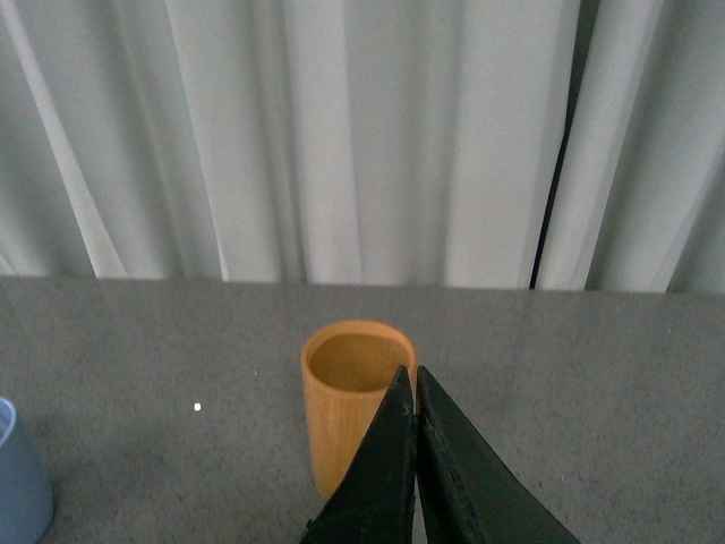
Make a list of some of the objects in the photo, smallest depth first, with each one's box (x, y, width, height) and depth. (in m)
- blue cup: [0, 397, 53, 147]; 0.319 m
- orange cup: [301, 320, 116, 179]; 0.361 m
- white curtain: [0, 0, 725, 291]; 0.525 m

